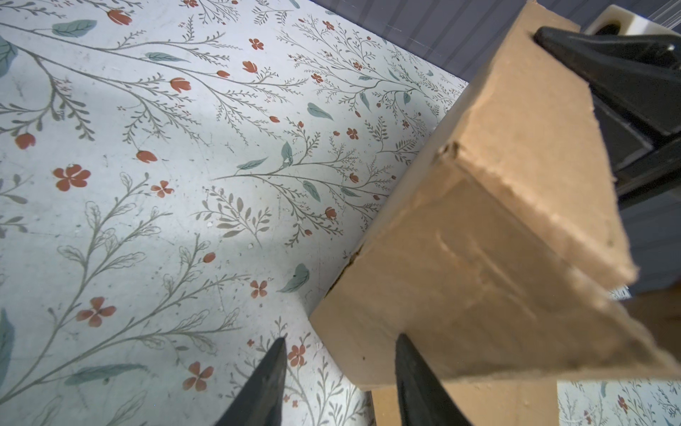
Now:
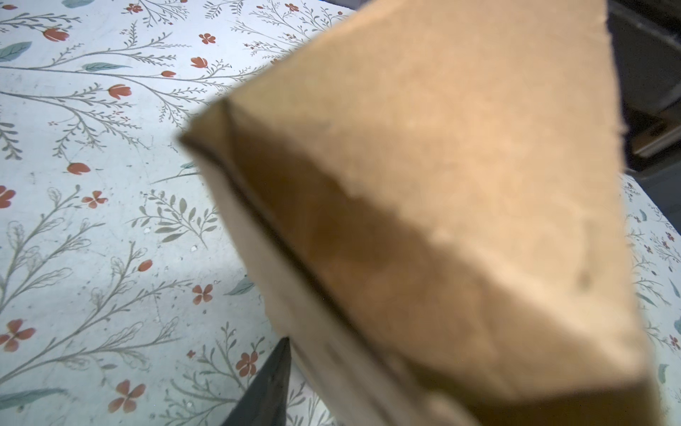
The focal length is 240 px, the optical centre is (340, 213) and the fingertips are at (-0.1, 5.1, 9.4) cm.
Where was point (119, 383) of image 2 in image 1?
[191, 364]
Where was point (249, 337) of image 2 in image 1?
[298, 331]
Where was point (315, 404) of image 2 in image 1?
[351, 395]
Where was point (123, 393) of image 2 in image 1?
[194, 373]
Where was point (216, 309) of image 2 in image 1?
[270, 303]
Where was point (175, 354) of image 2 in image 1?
[237, 341]
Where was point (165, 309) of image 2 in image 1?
[227, 300]
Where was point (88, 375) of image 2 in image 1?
[164, 354]
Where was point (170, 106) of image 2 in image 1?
[226, 106]
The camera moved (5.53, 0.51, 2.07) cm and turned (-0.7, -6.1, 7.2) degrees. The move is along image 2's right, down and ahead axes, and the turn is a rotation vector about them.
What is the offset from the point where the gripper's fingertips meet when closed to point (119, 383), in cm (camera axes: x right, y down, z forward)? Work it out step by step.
Same point in image 1: (191, 364)
Lens distortion: small
Without the rotation = (191, 364) rotated by (0.7, 6.1, -7.2) degrees = (243, 367)
Shift in x = 243 − 119 = 124 px
Pixels from centre = 243 − 340 = -97 px
Depth = (focal length × move right − pixels from centre × move ahead) / shift = (240 × 5.53 − (-97) × 2.07) / 124 = (1327.2 − (-200.79)) / 124 = 1527.99 / 124 = 12.3 cm
Right of the camera ≈ -11.4 cm
Down from the camera ≈ 8.2 cm
From the fingertips = (right, down, depth) − fingertips = (-11.4, 8.2, 12.3) − (-0.1, 5.1, 9.4) = (-11.3, 3.1, 2.9) cm
Would closing now pinch that exact spot? no
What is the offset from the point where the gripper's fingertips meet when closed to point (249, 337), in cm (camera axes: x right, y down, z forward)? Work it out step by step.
Same point in image 1: (298, 331)
Lens distortion: small
Without the rotation = (298, 331) rotated by (0.7, 6.1, -7.2) degrees = (339, 329)
Shift in x = 339 − 249 = 90 px
Pixels from centre = 339 − 340 = -1 px
Depth = (focal length × move right − pixels from centre × move ahead) / shift = (240 × 5.53 − (-1) × 2.07) / 90 = (1327.2 − (-2.07)) / 90 = 1329.27 / 90 = 14.8 cm
Right of the camera ≈ -5.7 cm
Down from the camera ≈ 7.2 cm
From the fingertips = (right, down, depth) − fingertips = (-5.7, 7.2, 14.8) − (-0.1, 5.1, 9.4) = (-5.6, 2.1, 5.4) cm
Would closing now pinch that exact spot? no
